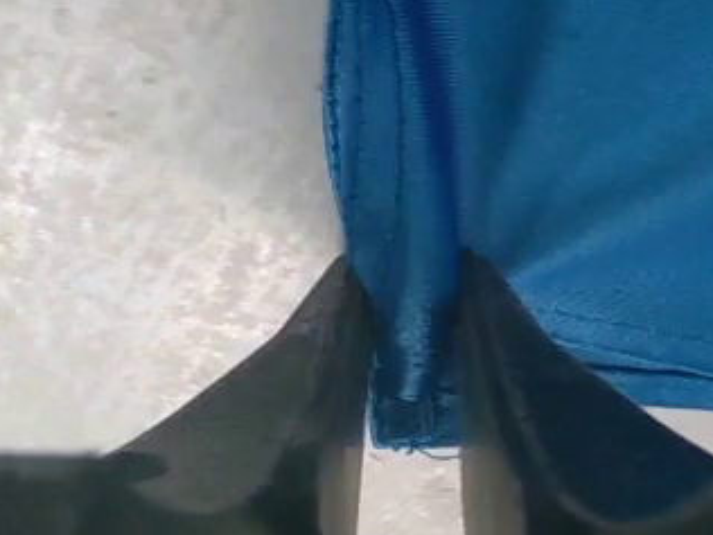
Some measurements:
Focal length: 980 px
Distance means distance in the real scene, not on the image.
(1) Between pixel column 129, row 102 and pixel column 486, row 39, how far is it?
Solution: 4.8 cm
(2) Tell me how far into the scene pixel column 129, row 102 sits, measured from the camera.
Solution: 12.9 cm
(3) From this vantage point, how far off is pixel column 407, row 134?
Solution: 12.7 cm
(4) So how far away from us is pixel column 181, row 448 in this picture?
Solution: 8.0 cm
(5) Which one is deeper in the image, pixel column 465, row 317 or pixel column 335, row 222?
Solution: Pixel column 335, row 222
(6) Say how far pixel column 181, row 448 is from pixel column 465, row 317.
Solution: 4.7 cm
